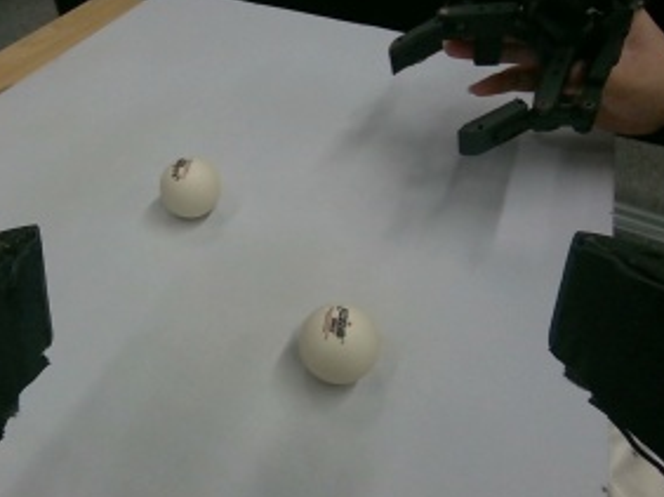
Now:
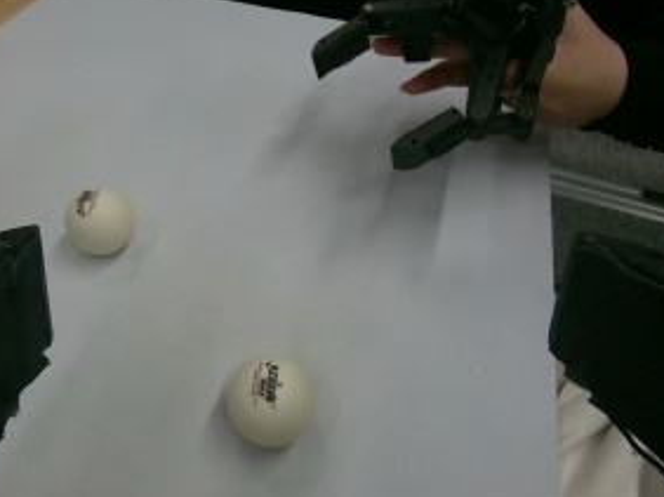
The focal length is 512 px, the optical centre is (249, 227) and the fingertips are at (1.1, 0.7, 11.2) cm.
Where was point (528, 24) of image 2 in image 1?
[595, 27]
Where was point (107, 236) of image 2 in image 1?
[198, 199]
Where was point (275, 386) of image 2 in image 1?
[345, 325]
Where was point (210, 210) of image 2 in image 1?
[286, 188]
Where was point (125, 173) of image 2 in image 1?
[211, 153]
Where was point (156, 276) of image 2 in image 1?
[236, 239]
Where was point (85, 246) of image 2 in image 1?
[176, 208]
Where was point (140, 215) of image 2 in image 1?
[222, 187]
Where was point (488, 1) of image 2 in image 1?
[557, 5]
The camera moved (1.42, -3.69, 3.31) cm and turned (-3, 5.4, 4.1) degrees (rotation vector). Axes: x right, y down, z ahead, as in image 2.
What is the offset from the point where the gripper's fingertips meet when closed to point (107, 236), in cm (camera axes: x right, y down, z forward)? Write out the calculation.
Match in image 1: (198, 199)
Lens distortion: small
Corrected for the turn = (198, 199) rotated by (3, -5.4, -4.1) degrees = (145, 177)
Parallax in y = 177 - 236 = -59 px
Pixels from centre = 177 - 227 = -50 px
Depth = (focal length * move down - pixels from centre * move ahead) / parallax = (512 * (-3.69) - (-50) * 3.31) / (-59) = (-1889.28 - (-165.5)) / (-59) = -1723.78 / (-59) = 29.2 cm
Right of the camera = (x - centre x) * depth / focal length = (107 - 249) * 29.2 / 512 = -8.1 cm
Down from the camera = (y - centre y) * depth / focal length = (236 - 227) * 29.2 / 512 = 0.5 cm
From the fingertips = (right, down, depth) - fingertips = (-8.1, 0.5, 29.2) - (1.1, 0.7, 11.2) = (-9.2, -0.2, 18.0) cm
Between the fingers? no
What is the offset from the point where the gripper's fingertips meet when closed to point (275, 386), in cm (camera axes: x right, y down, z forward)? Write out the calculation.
Match in image 1: (345, 325)
Lens distortion: small
Corrected for the turn = (345, 325) rotated by (3, -5.4, -4.1) degrees = (301, 291)
Parallax in y = 291 - 386 = -95 px
Pixels from centre = 291 - 227 = 64 px
Depth = (focal length * move down - pixels from centre * move ahead) / parallax = (512 * (-3.69) - 64 * 3.31) / (-95) = (-1889.28 - 211.84) / (-95) = -2101.12 / (-95) = 22.1 cm
Right of the camera = (x - centre x) * depth / focal length = (275 - 249) * 22.1 / 512 = 1.1 cm
Down from the camera = (y - centre y) * depth / focal length = (386 - 227) * 22.1 / 512 = 6.9 cm
From the fingertips = (right, down, depth) - fingertips = (1.1, 6.9, 22.1) - (1.1, 0.7, 11.2) = (0.0, 6.2, 10.9) cm
Between the fingers? no
